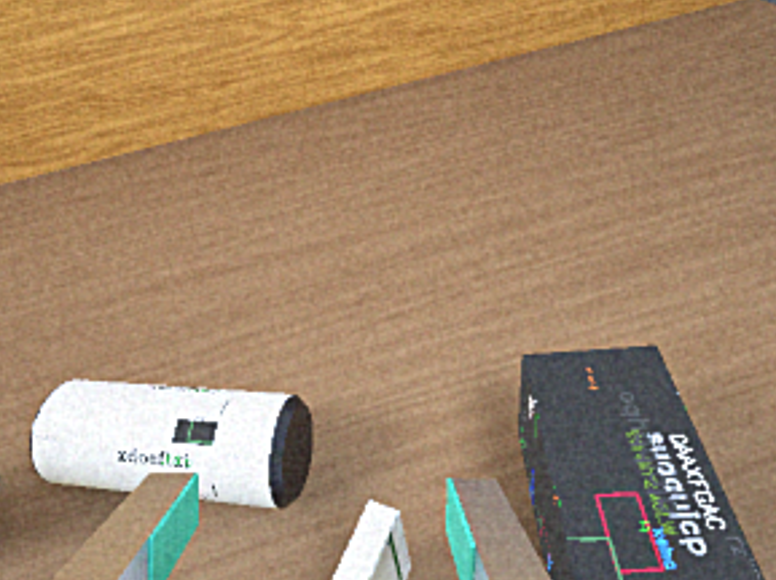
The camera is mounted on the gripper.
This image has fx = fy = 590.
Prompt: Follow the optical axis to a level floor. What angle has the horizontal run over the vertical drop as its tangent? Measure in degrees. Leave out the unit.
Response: 47

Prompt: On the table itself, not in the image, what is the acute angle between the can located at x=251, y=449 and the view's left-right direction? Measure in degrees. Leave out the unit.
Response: 9

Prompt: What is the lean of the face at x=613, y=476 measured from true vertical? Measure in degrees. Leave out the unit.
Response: 90

